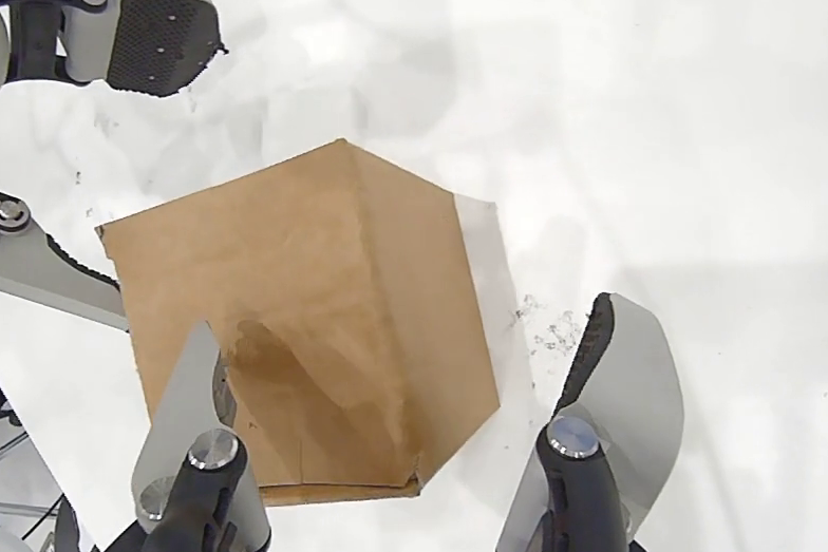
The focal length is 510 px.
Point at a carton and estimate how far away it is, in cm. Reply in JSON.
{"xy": [326, 302], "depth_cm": 12.0}
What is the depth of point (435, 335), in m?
0.139
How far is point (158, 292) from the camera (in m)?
0.139
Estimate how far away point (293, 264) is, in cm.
12.2
